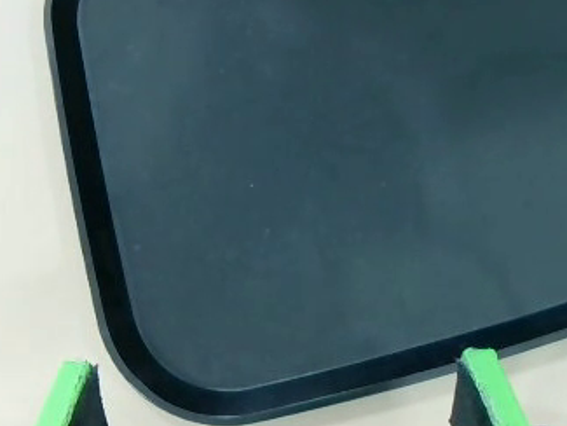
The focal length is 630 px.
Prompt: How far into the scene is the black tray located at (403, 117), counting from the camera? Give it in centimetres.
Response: 29.6

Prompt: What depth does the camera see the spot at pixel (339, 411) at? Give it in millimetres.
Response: 285

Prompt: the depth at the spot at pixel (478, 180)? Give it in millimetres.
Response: 290

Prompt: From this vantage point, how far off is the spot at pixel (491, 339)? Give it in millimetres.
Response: 277

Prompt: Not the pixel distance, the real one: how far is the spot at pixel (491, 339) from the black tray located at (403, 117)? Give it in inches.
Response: 4.4

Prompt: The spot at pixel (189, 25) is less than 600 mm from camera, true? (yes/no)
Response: yes

